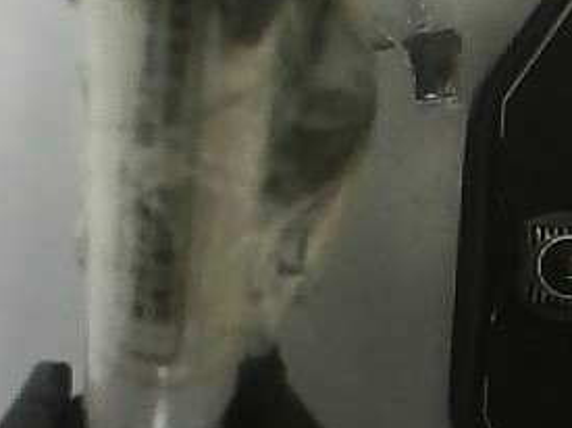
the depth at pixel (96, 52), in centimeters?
8.2 cm
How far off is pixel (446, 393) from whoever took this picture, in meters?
1.000 m
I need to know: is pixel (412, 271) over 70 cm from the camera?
yes
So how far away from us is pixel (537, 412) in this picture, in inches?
34.8 in
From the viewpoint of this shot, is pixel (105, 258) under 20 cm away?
yes
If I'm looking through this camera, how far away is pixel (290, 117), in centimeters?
9.0 cm
